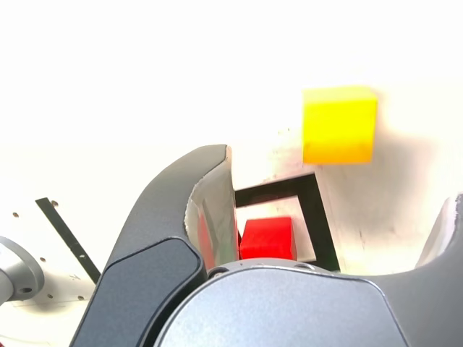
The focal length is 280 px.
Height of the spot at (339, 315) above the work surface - 173 millimetres
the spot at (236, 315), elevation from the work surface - 176 millimetres
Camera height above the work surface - 211 millimetres
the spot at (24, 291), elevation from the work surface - 18 millimetres
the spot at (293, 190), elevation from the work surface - 0 millimetres
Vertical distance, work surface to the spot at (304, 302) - 172 millimetres
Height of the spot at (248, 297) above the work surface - 172 millimetres
